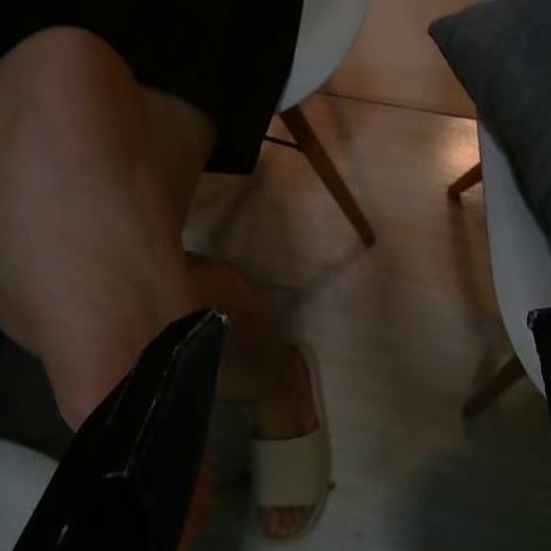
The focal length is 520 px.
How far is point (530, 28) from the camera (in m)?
0.331
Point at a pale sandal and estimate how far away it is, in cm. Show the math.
Location: (291, 470)
Endpoints: (254, 443), (329, 443)
Span in the image = 329 - 254 = 75 px
Actual span ~ 10.6 cm
Depth = focal length * actual span / span in the image = 520 * 10.6 / 75 = 73.5 cm
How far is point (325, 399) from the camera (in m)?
0.768
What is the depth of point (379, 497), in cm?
70.5
